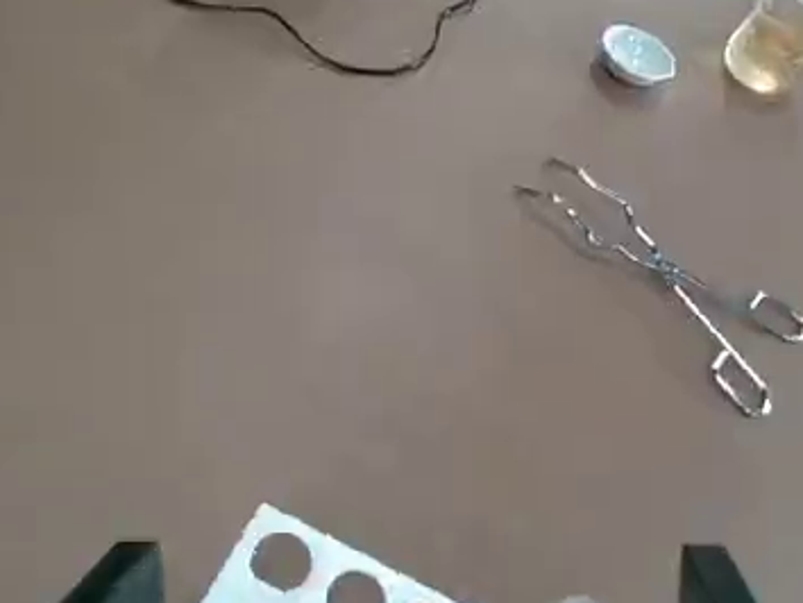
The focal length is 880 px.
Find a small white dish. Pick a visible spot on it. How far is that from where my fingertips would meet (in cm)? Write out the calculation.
Where the fingertips would meet: pixel (429, 558), depth ≈ 15.6 cm
Small white dish: pixel (636, 57), depth ≈ 74.8 cm
Forward = object depth - fingertip depth = 74.8 - 15.6 = 59.2 cm
Right of the fingertips ≈ 14.5 cm
Down from the fingertips ≈ -23.4 cm
Total distance = √(forward² + right² + down²) = √(59.2² + 14.5² + (-23.4)²) = 65.3 cm
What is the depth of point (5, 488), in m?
0.410
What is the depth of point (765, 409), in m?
0.593
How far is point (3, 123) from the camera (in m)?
0.527
